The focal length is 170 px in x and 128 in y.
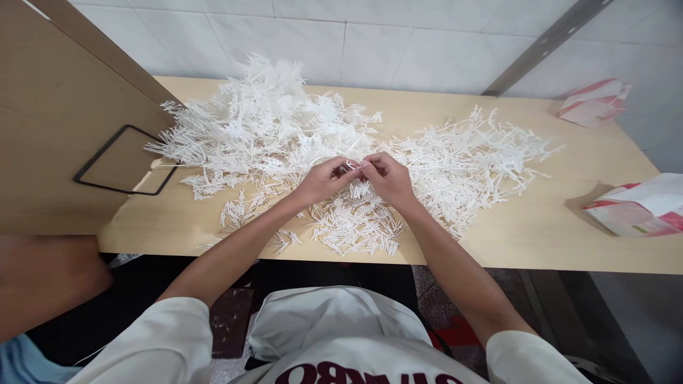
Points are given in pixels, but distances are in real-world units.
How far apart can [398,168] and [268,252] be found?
288 mm

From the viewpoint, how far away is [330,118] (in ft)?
1.05

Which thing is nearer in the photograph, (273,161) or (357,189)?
(357,189)

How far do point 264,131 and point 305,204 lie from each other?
18.6 centimetres

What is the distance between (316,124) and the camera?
12.91 inches

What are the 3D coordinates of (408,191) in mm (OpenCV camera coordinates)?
(116, -2, 261)

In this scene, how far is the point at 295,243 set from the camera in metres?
0.30

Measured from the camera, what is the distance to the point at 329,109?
1.079 ft

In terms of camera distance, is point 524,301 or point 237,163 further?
point 524,301

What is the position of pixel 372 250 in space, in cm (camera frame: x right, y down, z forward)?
(7.0, 13.9, 30.4)

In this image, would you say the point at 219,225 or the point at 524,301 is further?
the point at 524,301

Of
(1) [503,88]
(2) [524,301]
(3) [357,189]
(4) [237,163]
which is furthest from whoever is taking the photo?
(2) [524,301]

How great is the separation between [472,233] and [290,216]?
34.8 cm

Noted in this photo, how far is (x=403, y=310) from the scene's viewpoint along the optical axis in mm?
381

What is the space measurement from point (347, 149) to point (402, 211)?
0.17 meters

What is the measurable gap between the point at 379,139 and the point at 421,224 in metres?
0.28

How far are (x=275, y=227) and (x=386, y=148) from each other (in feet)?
1.06

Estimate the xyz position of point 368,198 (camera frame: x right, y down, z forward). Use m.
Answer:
(0.062, 0.014, 0.308)

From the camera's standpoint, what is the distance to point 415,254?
1.004ft

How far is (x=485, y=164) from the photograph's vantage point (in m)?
0.35

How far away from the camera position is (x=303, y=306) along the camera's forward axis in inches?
13.19

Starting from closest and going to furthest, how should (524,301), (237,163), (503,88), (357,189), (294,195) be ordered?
(294,195) → (357,189) → (237,163) → (503,88) → (524,301)

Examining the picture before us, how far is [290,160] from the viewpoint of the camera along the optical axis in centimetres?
34.2
